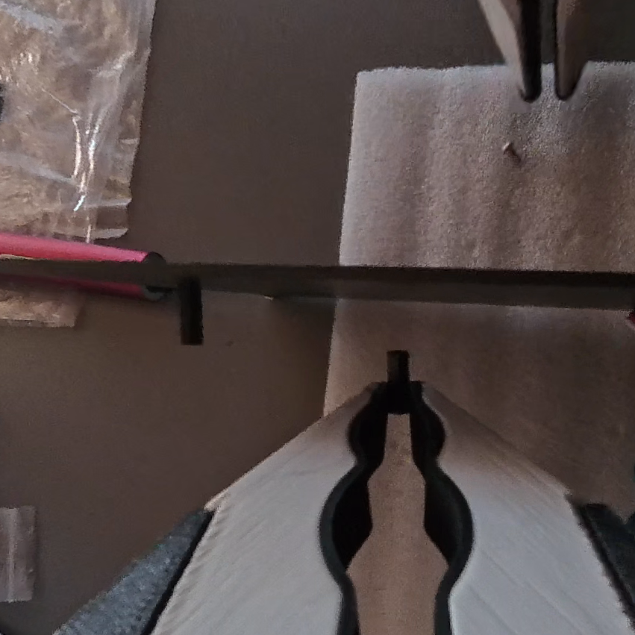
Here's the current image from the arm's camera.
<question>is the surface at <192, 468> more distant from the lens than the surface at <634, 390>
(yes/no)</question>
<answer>yes</answer>
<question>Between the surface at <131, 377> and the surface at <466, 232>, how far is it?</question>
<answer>15.1 centimetres</answer>
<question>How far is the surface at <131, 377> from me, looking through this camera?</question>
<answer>27.0 centimetres</answer>
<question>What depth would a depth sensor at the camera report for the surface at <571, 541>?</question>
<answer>7.9 centimetres</answer>
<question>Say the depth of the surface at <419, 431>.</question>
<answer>12.5 centimetres</answer>
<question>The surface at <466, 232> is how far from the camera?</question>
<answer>23.0 centimetres</answer>
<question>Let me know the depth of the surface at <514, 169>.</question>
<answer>22.9 centimetres</answer>
